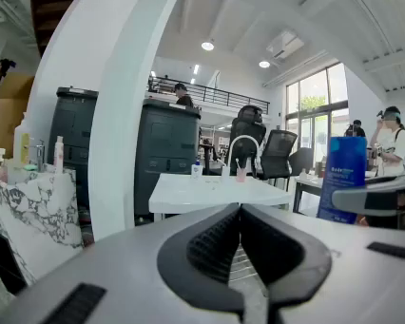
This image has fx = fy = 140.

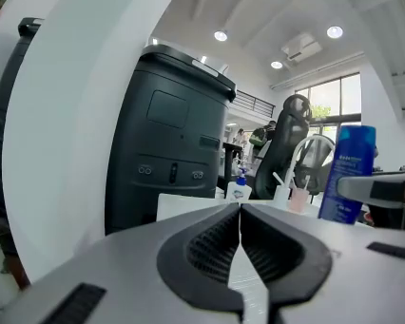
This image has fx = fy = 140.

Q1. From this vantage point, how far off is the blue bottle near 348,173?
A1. 118 millimetres

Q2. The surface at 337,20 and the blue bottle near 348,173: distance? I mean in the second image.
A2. 5704 millimetres

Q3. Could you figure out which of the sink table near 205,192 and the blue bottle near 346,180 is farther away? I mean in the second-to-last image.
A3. The sink table

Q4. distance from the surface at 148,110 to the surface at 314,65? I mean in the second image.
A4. 6321 millimetres

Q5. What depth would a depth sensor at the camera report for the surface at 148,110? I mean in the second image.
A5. 533 millimetres

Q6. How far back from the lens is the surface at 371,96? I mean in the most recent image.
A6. 2102 millimetres

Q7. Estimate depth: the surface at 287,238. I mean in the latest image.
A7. 63 millimetres

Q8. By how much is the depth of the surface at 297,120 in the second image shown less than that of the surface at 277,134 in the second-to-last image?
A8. 697 millimetres

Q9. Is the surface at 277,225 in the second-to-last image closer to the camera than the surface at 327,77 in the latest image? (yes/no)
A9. Yes

